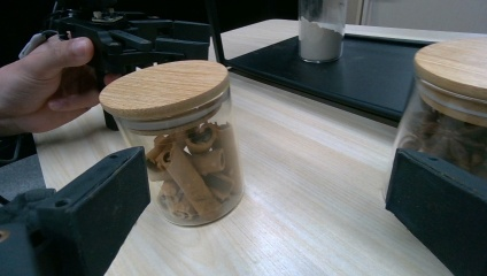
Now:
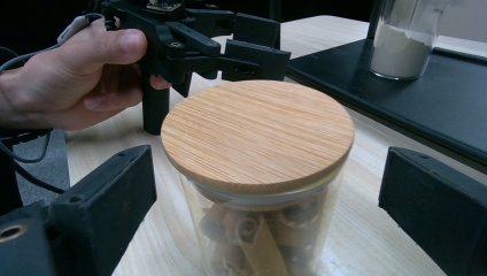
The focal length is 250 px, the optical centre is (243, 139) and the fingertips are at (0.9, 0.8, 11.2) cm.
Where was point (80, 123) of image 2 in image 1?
[48, 124]
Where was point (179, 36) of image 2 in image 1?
[119, 39]
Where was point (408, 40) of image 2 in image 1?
[321, 29]
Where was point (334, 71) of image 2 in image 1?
[271, 62]
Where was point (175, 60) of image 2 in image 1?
[114, 55]
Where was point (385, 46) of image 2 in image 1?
[306, 36]
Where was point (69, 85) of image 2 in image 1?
[33, 89]
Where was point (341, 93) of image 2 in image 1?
[276, 78]
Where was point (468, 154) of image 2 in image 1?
[379, 113]
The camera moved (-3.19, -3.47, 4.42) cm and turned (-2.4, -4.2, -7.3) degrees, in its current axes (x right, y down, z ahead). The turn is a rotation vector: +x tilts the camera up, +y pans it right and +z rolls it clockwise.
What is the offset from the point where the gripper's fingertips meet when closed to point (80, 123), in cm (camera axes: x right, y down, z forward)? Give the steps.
In image 1: (48, 124)
Lens distortion: small
Without the rotation = (48, 124) rotated by (2.4, 4.2, 7.3) degrees = (79, 92)
Shift in y = 92 - 123 = -31 px
Pixels from centre = 92 - 139 = -47 px
Depth = (focal length * move down - pixels from centre * move ahead) / shift = (250 * (-3.47) - (-47) * 4.42) / (-31) = (-867.5 - (-207.74)) / (-31) = -659.76 / (-31) = 21.3 cm
Right of the camera = (x - centre x) * depth / focal length = (80 - 243) * 21.3 / 250 = -13.9 cm
Down from the camera = (y - centre y) * depth / focal length = (123 - 139) * 21.3 / 250 = -1.4 cm
From the fingertips = (right, down, depth) - fingertips = (-13.9, -1.4, 21.3) - (0.9, 0.8, 11.2) = (-14.8, -2.2, 10.1) cm
Between the fingers? no
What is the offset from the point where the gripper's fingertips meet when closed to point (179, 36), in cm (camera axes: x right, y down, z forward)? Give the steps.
In image 1: (119, 39)
Lens distortion: small
Without the rotation = (119, 39) rotated by (2.4, 4.2, 7.3) degrees = (153, 16)
Shift in x = 153 - 179 = -26 px
Pixels from centre = 153 - 243 = -90 px
Depth = (focal length * move right - pixels from centre * move ahead) / shift = (250 * (-3.19) - (-90) * 4.42) / (-26) = (-797.5 - (-397.8)) / (-26) = -399.7 / (-26) = 15.4 cm
Right of the camera = (x - centre x) * depth / focal length = (179 - 243) * 15.4 / 250 = -3.9 cm
Down from the camera = (y - centre y) * depth / focal length = (36 - 139) * 15.4 / 250 = -6.3 cm
From the fingertips = (right, down, depth) - fingertips = (-3.9, -6.3, 15.4) - (0.9, 0.8, 11.2) = (-4.8, -7.1, 4.2) cm
Between the fingers? no
